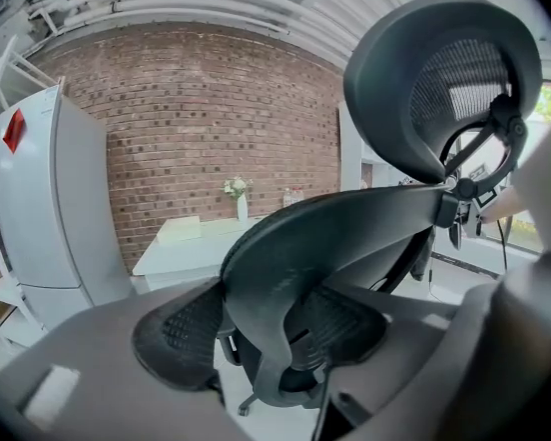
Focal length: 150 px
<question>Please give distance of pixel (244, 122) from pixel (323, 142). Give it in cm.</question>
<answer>88.5 cm.</answer>
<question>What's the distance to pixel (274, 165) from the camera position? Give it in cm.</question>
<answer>125.9 cm.</answer>
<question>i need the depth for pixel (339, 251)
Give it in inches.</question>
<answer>3.3 in.</answer>
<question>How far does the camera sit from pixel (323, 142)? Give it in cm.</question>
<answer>146.0 cm.</answer>
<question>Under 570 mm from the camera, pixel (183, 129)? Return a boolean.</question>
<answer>False</answer>
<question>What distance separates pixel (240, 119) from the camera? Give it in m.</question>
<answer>1.017 m.</answer>
